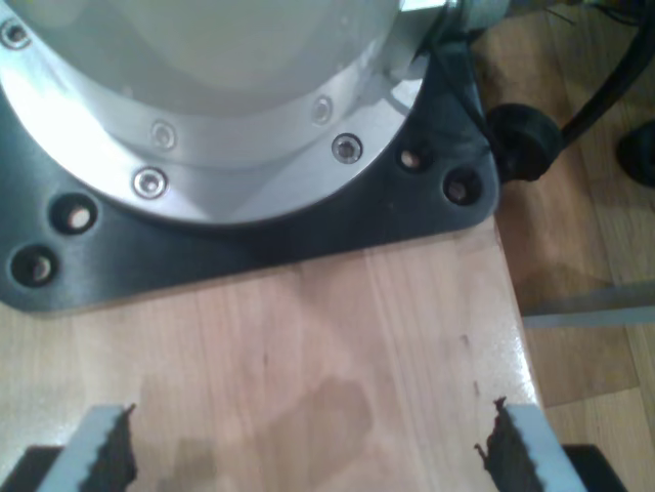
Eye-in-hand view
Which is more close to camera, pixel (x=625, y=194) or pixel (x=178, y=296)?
pixel (x=178, y=296)
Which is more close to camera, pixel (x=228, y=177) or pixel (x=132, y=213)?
pixel (x=228, y=177)
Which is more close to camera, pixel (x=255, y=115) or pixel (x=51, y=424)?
pixel (x=255, y=115)
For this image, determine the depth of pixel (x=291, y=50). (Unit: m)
0.085
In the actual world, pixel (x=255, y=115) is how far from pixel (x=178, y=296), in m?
0.091
